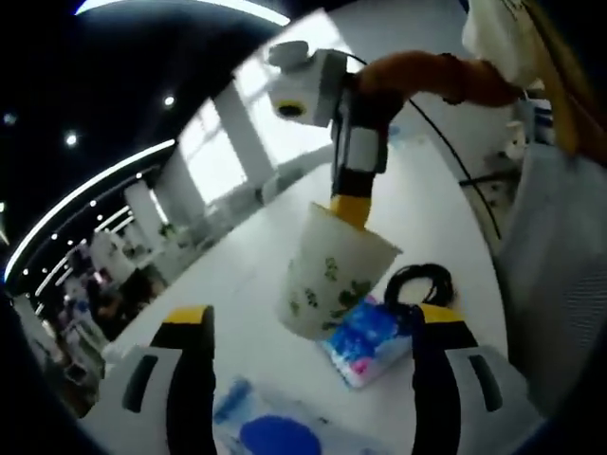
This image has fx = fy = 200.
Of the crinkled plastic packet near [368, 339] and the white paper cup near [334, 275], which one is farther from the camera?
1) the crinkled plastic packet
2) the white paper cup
1
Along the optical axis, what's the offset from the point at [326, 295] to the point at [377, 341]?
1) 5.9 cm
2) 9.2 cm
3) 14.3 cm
2
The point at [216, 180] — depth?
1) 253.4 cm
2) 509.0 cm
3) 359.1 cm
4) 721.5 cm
3
